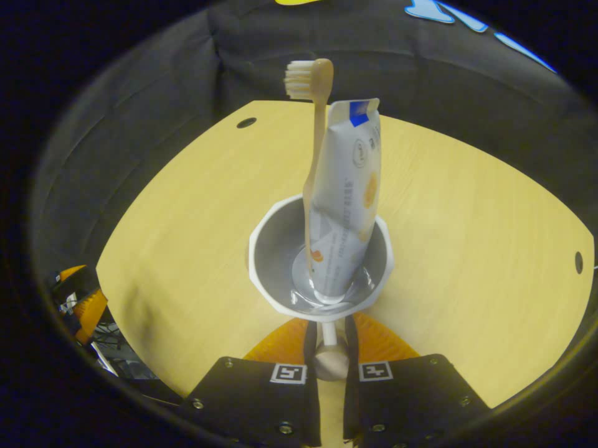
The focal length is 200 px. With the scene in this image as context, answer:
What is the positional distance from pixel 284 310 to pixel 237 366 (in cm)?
4.3

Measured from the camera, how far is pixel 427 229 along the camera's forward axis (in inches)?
8.82

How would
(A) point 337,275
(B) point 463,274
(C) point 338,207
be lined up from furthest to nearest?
(B) point 463,274, (A) point 337,275, (C) point 338,207

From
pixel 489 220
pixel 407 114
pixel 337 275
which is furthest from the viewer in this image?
pixel 407 114

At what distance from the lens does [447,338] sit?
0.145 m

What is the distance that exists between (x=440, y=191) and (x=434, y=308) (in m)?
0.197

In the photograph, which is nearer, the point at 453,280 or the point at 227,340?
the point at 453,280

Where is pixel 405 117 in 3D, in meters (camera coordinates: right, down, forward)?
(0.271, -0.333, 0.408)

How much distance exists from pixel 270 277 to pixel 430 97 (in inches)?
21.03

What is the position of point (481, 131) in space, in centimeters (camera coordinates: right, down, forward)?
(41.6, -26.1, 27.1)

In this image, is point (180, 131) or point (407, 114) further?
point (180, 131)

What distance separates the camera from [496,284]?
152mm

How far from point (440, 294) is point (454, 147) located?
0.338 metres

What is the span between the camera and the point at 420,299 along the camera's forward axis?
18.2 centimetres

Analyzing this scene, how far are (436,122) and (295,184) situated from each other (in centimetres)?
41.0

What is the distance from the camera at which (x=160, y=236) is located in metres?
0.335

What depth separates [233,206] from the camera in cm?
32.3

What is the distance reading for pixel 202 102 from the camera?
652mm

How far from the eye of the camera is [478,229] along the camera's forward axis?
0.656 feet

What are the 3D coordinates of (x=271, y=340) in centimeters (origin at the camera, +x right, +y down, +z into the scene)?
(-1.9, 7.8, 10.1)

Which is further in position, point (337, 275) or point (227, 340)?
point (227, 340)

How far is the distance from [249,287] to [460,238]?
0.292m

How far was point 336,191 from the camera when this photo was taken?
74 mm
